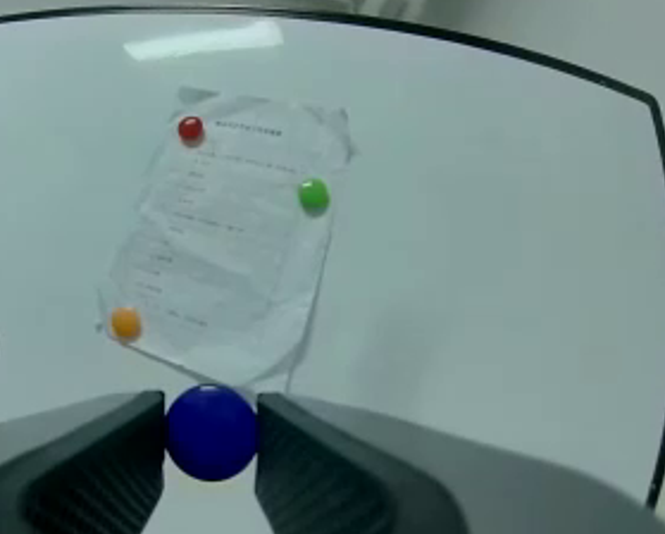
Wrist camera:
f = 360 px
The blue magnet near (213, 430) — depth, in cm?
11.0 cm
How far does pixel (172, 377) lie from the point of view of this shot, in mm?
305 mm
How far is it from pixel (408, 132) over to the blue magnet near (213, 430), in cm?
35.6 cm
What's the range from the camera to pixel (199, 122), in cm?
35.4 cm
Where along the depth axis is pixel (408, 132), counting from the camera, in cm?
38.2 cm
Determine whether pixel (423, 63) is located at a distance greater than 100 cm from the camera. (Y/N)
N
